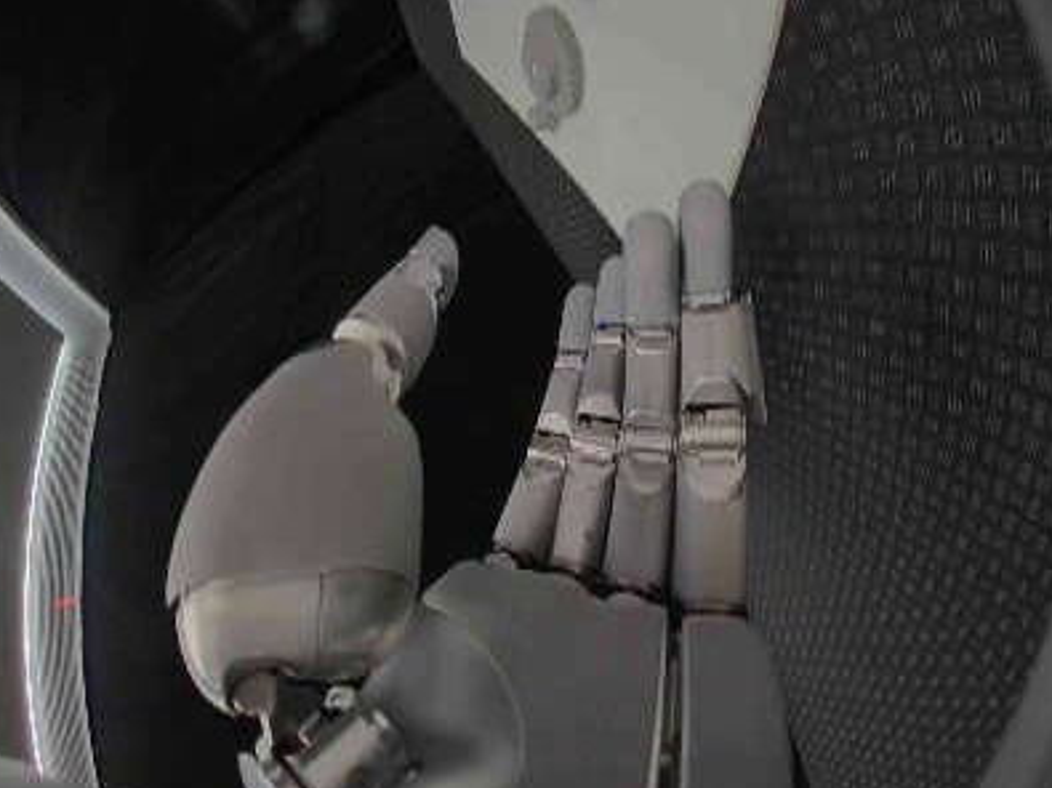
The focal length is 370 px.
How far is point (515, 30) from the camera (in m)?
0.238
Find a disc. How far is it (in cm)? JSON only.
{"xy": [549, 62], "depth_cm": 19.0}
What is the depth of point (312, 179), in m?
1.018
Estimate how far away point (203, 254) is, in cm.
99.6
